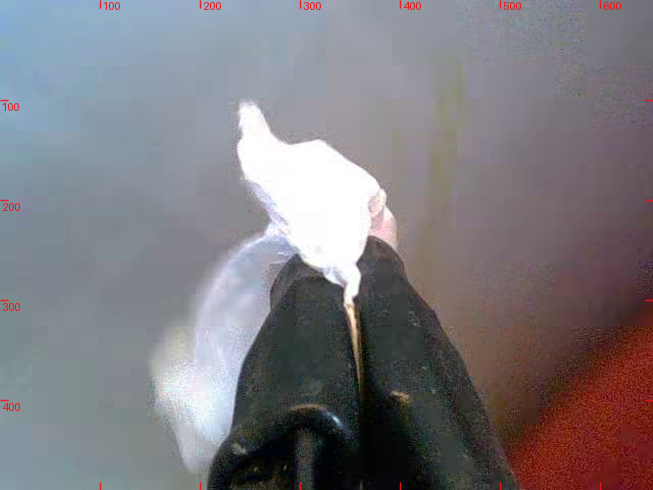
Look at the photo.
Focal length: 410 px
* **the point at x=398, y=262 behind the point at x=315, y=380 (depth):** 2.6 cm
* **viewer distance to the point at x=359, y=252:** 7.9 cm
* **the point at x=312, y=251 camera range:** 7.5 cm
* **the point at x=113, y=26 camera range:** 13.9 cm
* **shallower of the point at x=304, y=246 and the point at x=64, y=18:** the point at x=304, y=246
